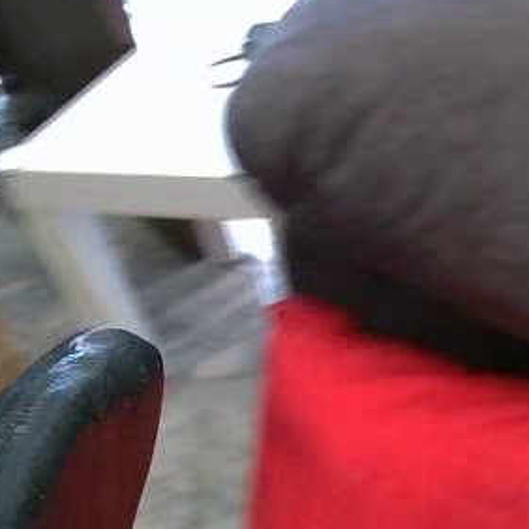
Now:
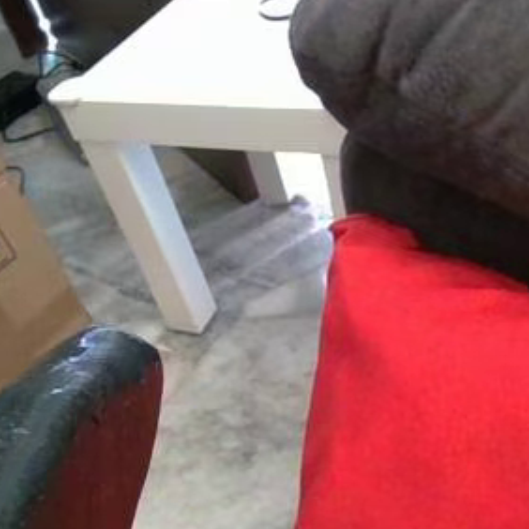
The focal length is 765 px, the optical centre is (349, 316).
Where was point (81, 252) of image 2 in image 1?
[24, 316]
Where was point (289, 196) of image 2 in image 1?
[238, 255]
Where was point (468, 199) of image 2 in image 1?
[397, 287]
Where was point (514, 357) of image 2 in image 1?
[445, 447]
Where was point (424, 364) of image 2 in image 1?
[358, 455]
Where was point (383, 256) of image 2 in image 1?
[317, 342]
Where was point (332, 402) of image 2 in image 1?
[271, 491]
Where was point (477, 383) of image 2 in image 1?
[409, 474]
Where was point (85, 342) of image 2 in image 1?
on the gripper
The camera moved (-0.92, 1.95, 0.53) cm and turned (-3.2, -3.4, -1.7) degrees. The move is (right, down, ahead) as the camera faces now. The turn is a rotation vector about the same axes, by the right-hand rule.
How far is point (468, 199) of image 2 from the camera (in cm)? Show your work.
Match in image 1: (397, 287)
Lens distortion: small
With the camera's turn undone = (397, 287) rotated by (3.2, 3.4, 1.7) degrees = (445, 246)
Disparity in y = 246 − 199 = 47 px
Pixels from centre = 246 − 316 = -70 px
Depth = (focal length × move down − pixels from centre × move ahead) ÷ disparity = (765 × 1.95 − (-70) × 0.53) ÷ 47 = (1491.75 − (-37.1)) ÷ 47 = 1528.85 ÷ 47 = 32.5 cm
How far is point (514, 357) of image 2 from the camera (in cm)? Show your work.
Match in image 1: (445, 447)
Lens distortion: small
With the camera's turn undone = (445, 447) rotated by (3.2, 3.4, 1.7) degrees = (487, 408)
Disparity in y = 408 − 357 = 51 px
Pixels from centre = 408 − 316 = 92 px
Depth = (focal length × move down − pixels from centre × move ahead) ÷ disparity = (765 × 1.95 − 92 × 0.53) ÷ 51 = (1491.75 − 48.76) ÷ 51 = 1442.99 ÷ 51 = 28.3 cm
